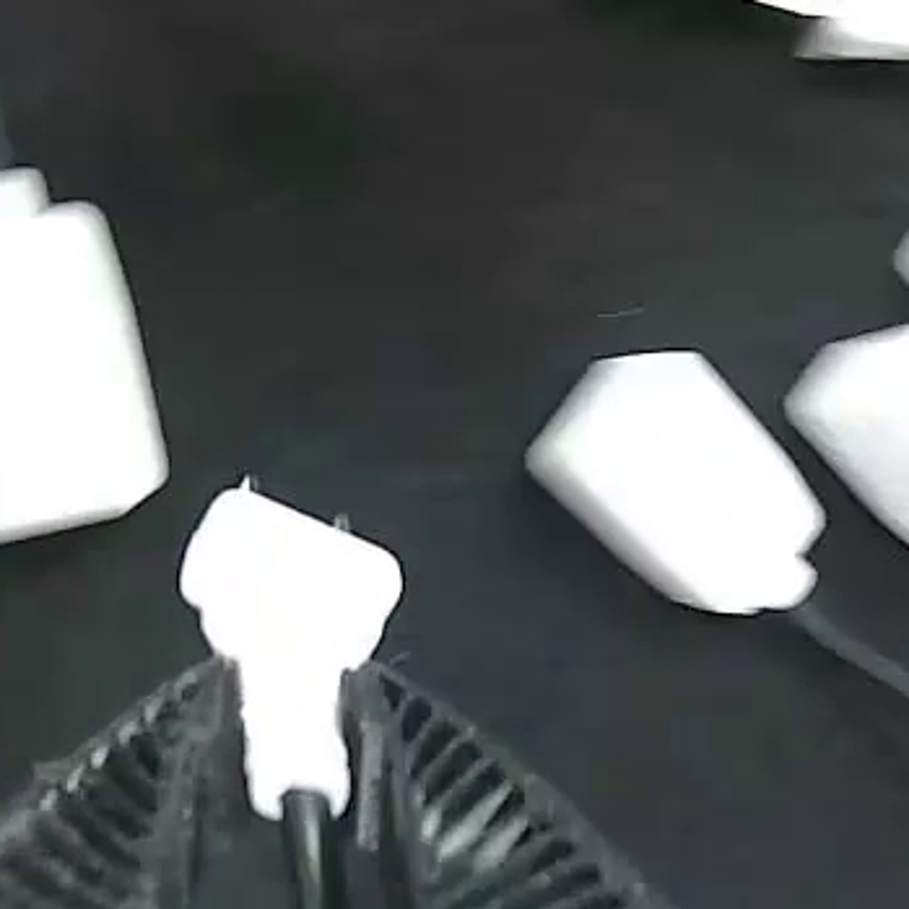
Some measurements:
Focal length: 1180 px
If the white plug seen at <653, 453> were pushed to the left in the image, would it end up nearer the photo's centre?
yes

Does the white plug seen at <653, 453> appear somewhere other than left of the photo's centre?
yes

